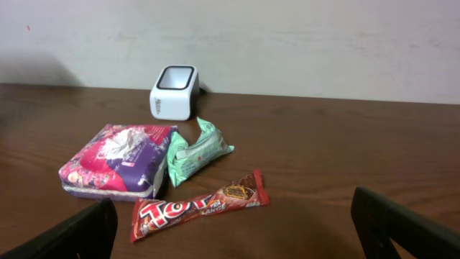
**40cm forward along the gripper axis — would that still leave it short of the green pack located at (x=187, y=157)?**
No

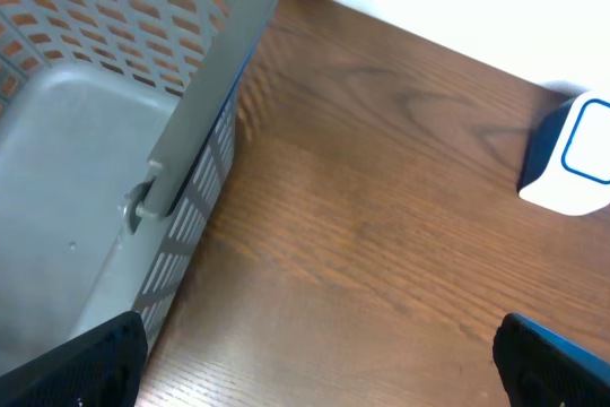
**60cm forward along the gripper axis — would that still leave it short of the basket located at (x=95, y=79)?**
No

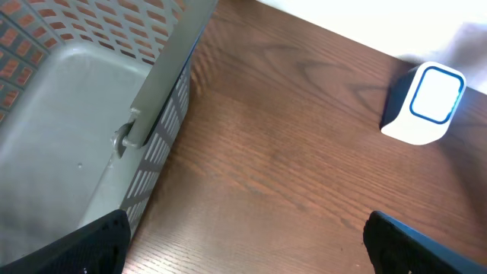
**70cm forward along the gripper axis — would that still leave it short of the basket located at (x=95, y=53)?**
No

